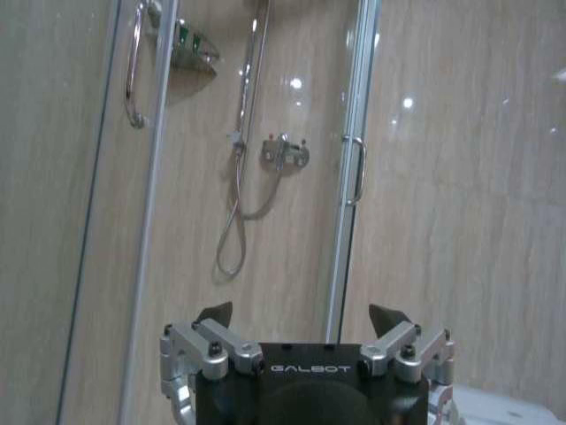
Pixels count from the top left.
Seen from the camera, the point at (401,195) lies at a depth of 119.7 centimeters.
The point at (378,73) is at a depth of 119.7 centimeters.
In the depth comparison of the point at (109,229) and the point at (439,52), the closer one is the point at (109,229).
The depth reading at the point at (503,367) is 112.6 centimeters.
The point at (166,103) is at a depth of 121.0 centimeters.
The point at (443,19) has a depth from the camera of 122.8 centimeters.
